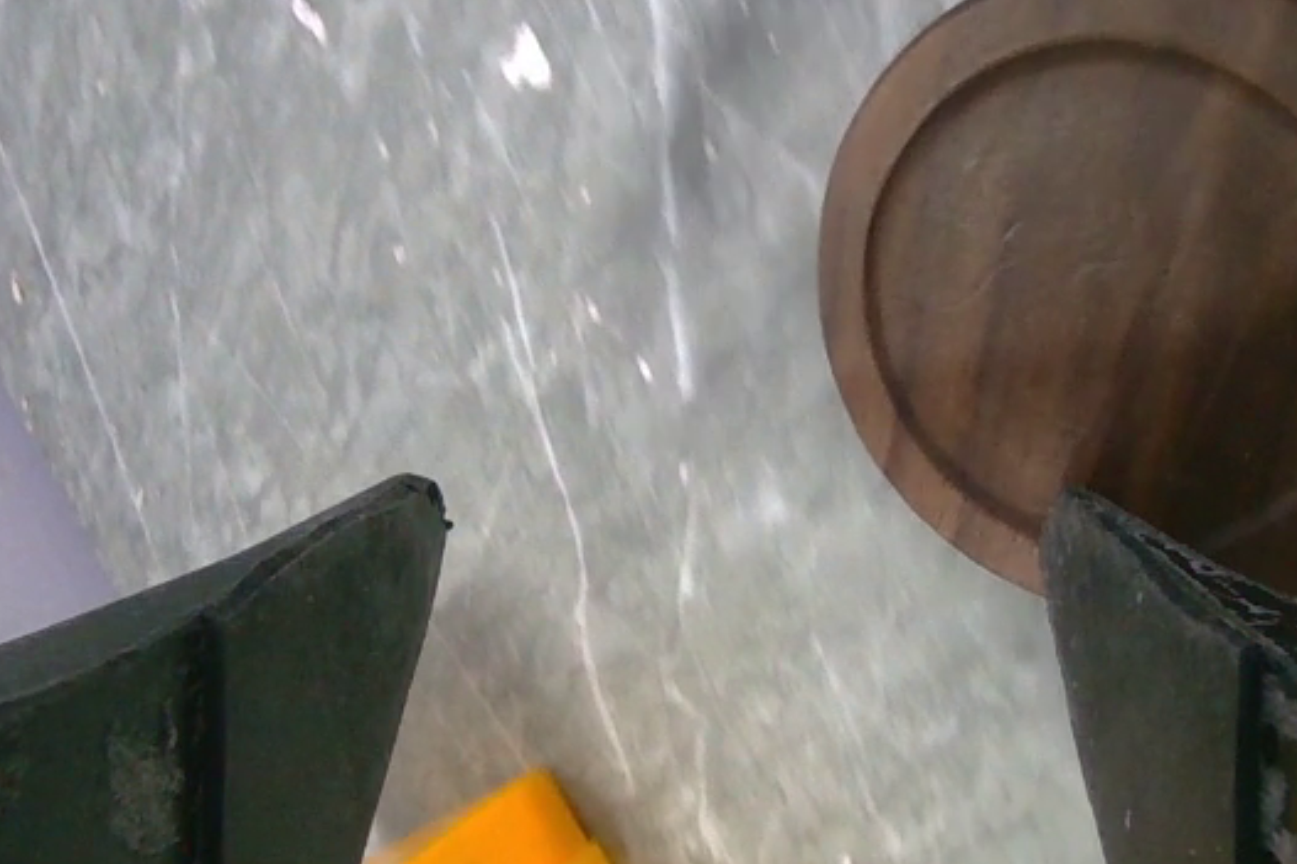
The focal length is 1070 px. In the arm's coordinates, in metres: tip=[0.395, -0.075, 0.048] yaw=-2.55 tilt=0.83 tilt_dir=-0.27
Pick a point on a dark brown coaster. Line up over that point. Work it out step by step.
Dark brown coaster: pixel (1162, 259)
Spot straight below the gripper: (849, 437)
Error right in the image ≈ 0.046 m
Error up in the image ≈ 0.034 m
Image right, in the arm's axes = (cos(yaw), sin(yaw)) = (cos(-2.55), sin(-2.55)) = (-0.830, -0.558)
Image up, in the arm's axes = (-sin(yaw), cos(yaw)) = (0.558, -0.830)
Move = error right × image right + error up × image up = 0.046 × (-0.830, -0.558) + 0.034 × (0.558, -0.830) = (-0.019, -0.054) m
Target = tip + move = (0.395, -0.075) + (-0.019, -0.054) = (0.376, -0.129) m
Length of the move = √((-0.019)² + (-0.054)²) = 0.057 m
Lined up already (within 0.02 m)? 0.057 ≥ 0.02, so no
